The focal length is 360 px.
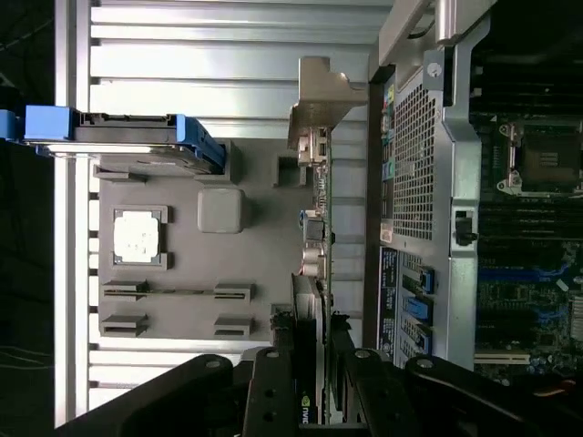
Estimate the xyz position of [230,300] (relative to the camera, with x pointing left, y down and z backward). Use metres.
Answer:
(0.058, 0.075, -0.346)

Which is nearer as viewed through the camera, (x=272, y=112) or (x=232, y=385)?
(x=232, y=385)

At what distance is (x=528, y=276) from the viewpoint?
35.4cm

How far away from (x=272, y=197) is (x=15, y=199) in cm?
127.4

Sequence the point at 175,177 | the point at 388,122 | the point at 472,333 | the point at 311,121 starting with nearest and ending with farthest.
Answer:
the point at 311,121 → the point at 472,333 → the point at 388,122 → the point at 175,177

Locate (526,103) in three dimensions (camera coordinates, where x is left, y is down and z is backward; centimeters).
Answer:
(-23.2, -11.8, -35.0)

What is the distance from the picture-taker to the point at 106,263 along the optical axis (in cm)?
36.5

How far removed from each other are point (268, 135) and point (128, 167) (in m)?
0.142

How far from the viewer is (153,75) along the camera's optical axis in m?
0.370

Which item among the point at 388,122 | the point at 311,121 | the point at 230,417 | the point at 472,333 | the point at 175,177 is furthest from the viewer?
the point at 175,177

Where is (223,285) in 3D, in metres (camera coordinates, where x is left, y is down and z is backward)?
(0.067, 0.062, -0.357)

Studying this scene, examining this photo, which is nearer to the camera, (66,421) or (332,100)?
(332,100)

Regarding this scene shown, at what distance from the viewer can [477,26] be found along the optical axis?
0.216 m

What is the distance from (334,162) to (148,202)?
0.639 feet

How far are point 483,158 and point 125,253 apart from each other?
0.363 m

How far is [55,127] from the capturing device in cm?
21.2

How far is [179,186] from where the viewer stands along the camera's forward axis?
36.5cm

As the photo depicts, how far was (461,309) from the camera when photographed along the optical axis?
205mm

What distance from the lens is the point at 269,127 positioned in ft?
1.215

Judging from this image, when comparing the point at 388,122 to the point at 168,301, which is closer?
the point at 388,122

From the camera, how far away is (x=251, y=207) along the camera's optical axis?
366mm

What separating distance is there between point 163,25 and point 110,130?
213mm

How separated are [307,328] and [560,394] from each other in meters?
0.321
